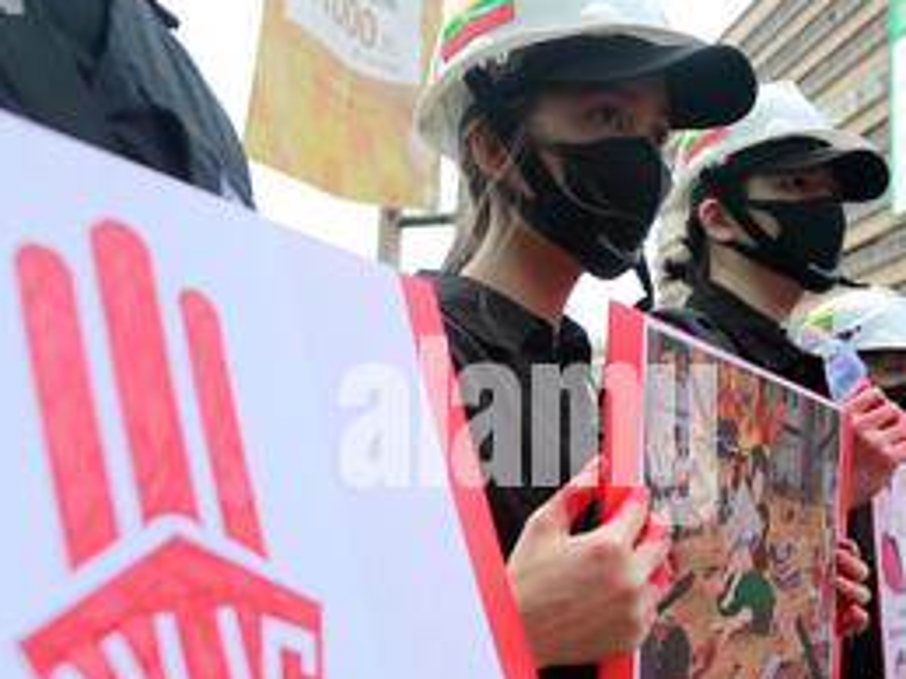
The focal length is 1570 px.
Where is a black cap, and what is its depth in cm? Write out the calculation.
Location: (634, 57)
Opposite edges: (519, 57), (757, 89)
Span in the image = √((757 - 519)² + (89 - 57)²) = 240 px
Real span ≈ 22.6 cm
Distance from the camera = focal length · real span / span in the image = 1570 · 22.6 / 240 = 147.8 cm
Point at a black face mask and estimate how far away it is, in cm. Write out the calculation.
Location: (596, 201)
Opposite edges: (522, 201), (669, 190)
Span in the image = √((669 - 522)² + (201 - 190)²) = 147 px
Real span ≈ 13.0 cm
Distance from the camera = focal length · real span / span in the image = 1570 · 13.0 / 147 = 138.8 cm
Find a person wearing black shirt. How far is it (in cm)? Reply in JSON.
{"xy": [526, 376], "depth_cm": 132.1}
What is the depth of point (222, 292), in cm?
86.4
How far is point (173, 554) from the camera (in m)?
0.801
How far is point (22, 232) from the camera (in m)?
0.773
